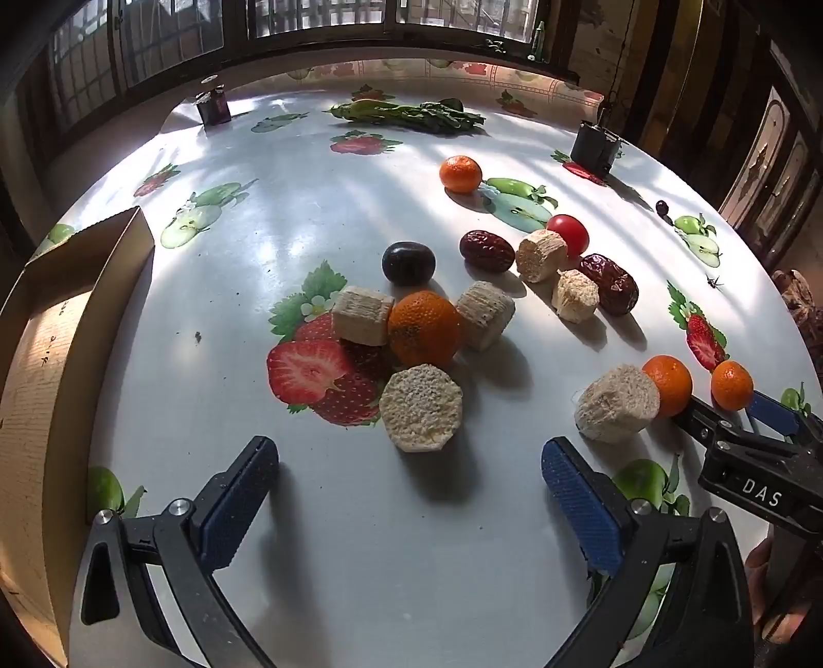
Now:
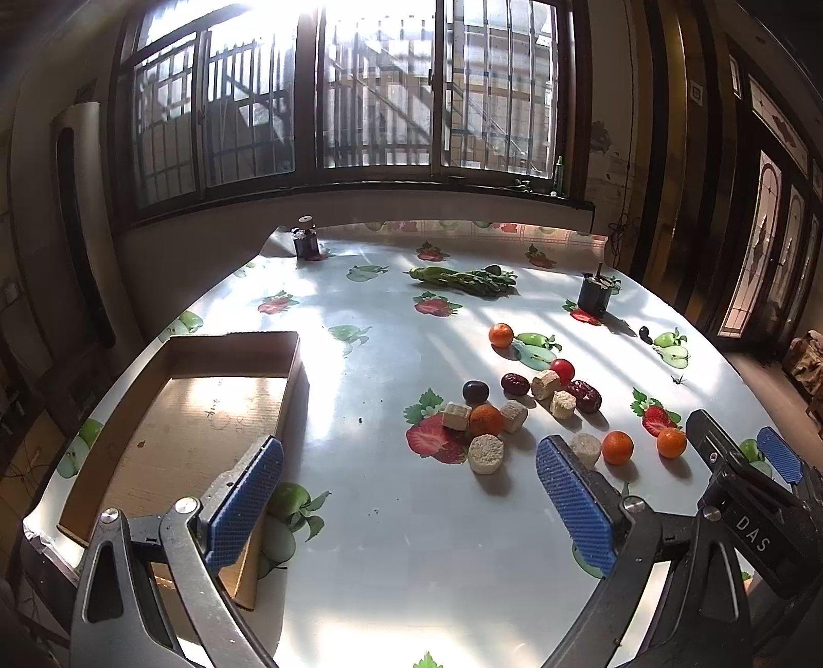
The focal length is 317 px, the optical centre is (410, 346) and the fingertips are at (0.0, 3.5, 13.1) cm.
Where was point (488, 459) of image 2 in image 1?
[425, 432]
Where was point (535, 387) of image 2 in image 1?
[524, 258]
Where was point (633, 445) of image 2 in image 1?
[692, 383]
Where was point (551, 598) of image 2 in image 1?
out of view
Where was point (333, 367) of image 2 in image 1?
[187, 248]
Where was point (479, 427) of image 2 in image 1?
[407, 345]
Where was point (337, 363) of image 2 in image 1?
[194, 240]
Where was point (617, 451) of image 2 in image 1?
[671, 395]
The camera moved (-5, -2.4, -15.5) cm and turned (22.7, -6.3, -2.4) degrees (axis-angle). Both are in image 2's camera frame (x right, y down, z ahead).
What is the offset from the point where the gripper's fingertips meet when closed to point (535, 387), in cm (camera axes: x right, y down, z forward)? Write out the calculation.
Match in image 1: (524, 258)
Lens distortion: too large to triangulate
Depth by eye ≈ 32.3 cm
Right of the camera ≈ 13.6 cm
Down from the camera ≈ 4.4 cm
From the fingertips = (right, down, depth) − fingertips = (13.6, 4.4, 32.3) − (0.0, 3.5, 13.1) = (13.6, 0.9, 19.2) cm
Would closing now pinch that exact spot? no
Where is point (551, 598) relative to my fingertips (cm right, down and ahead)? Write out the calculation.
Match in image 1: out of view, so can't triangulate
Depth by eye ≈ 15.1 cm
Right of the camera ≈ 9.8 cm
Down from the camera ≈ 17.6 cm
From the fingertips = (right, down, depth) − fingertips = (9.8, 17.6, 15.1) − (0.0, 3.5, 13.1) = (9.8, 14.1, 2.0) cm
Would closing now pinch that exact spot? no
